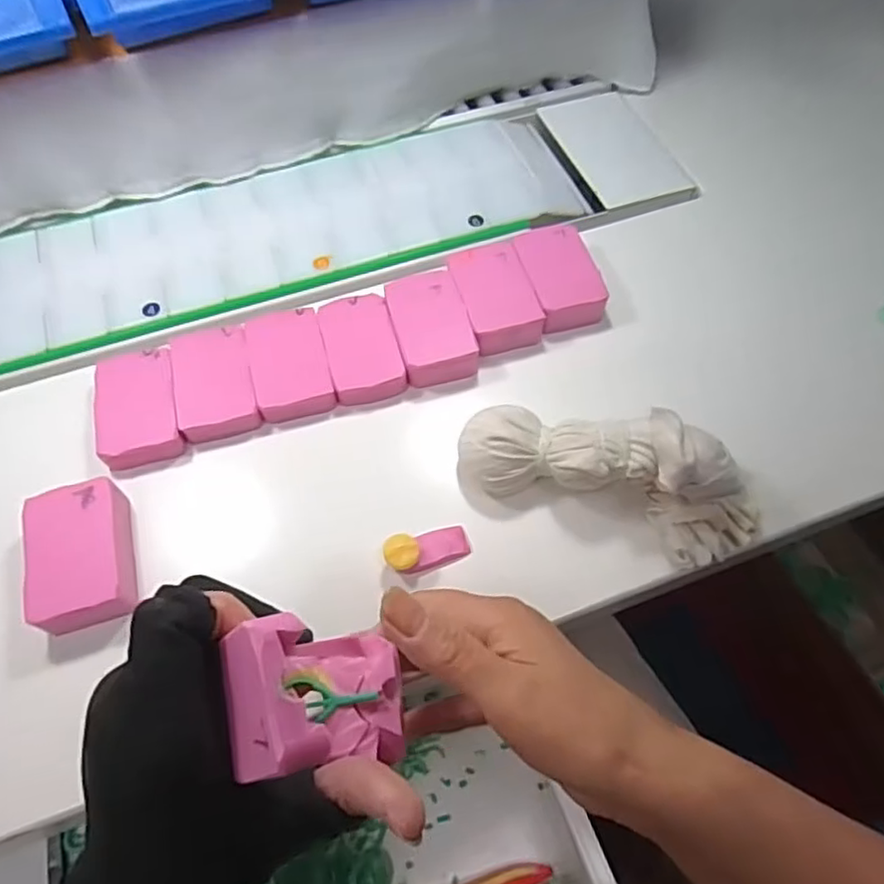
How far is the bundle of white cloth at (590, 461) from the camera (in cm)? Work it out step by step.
Endpoints: (466, 423), (759, 533)
Physical size ≈ 16.9 cm
Size in the image = √((759 − 466)² + (533 − 423)²) = 313 px
Focal length ≈ 650 px
Distance from the camera = focal length × physical size ÷ size in the image = 650 × 16.9 ÷ 313 = 35.1 cm
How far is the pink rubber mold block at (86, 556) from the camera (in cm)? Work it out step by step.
Endpoints: (79, 482), (79, 630)
Physical size ≈ 7.7 cm
Size in the image = 630 − 482 = 148 px
Distance from the camera = focal length × physical size ÷ size in the image = 650 × 7.7 ÷ 148 = 33.8 cm
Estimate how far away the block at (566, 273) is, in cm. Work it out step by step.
Endpoints: (545, 227), (582, 327)
Physical size ≈ 7.2 cm
Size in the image = √((582 − 545)² + (327 − 227)²) = 107 px
Distance from the camera = focal length × physical size ÷ size in the image = 650 × 7.2 ÷ 107 = 43.7 cm
